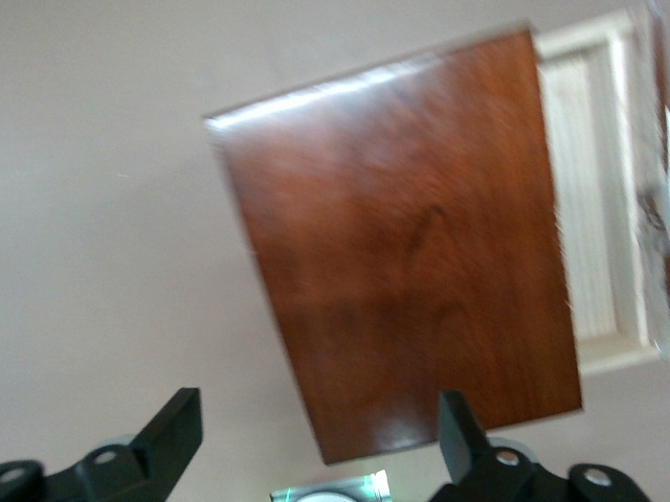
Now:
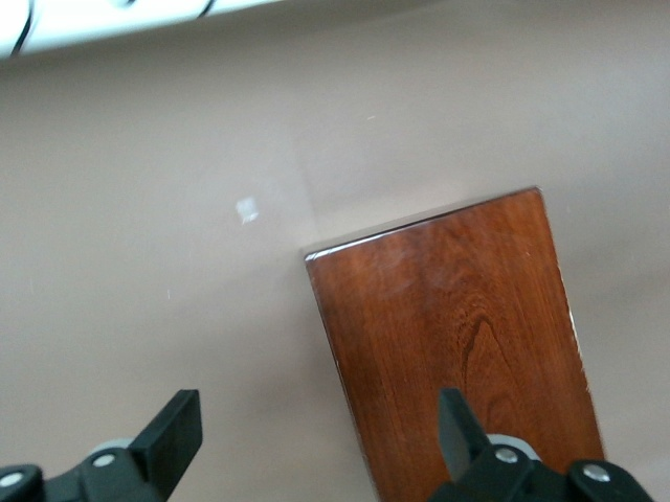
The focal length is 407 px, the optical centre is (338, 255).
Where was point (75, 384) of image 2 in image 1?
[41, 264]
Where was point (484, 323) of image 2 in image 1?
[436, 215]
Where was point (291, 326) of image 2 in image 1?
hidden
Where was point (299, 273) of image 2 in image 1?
hidden
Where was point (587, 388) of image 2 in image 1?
[568, 303]
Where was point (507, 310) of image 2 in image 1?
[469, 199]
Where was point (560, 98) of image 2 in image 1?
out of view
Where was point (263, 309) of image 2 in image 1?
[222, 196]
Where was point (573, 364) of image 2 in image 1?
[552, 274]
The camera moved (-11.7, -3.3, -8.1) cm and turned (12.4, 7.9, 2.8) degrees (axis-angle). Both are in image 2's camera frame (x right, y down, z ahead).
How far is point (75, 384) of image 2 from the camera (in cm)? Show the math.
Match in image 1: (41, 264)
Lens distortion: small
With the camera's turn undone = (41, 264) rotated by (-12.4, -7.9, -2.8) degrees = (-65, 380)
Shift in x = -65 - 75 = -140 px
Pixels from centre = -65 - 338 = -403 px
Depth = (focal length * move right - pixels from centre * move ahead) / shift = (407 * (-11.7) - (-403) * (-8.1)) / (-140) = (-4761.9 - 3264.3) / (-140) = -8026.2 / (-140) = 57.3 cm
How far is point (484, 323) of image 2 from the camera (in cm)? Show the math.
Match in image 1: (436, 215)
Lens distortion: small
With the camera's turn undone = (436, 215) rotated by (-12.4, -7.9, -2.8) degrees = (378, 300)
Shift in x = 378 - 484 = -106 px
Pixels from centre = 378 - 338 = 40 px
Depth = (focal length * move right - pixels from centre * move ahead) / shift = (407 * (-11.7) - 40 * (-8.1)) / (-106) = (-4761.9 - (-324)) / (-106) = -4437.9 / (-106) = 41.9 cm
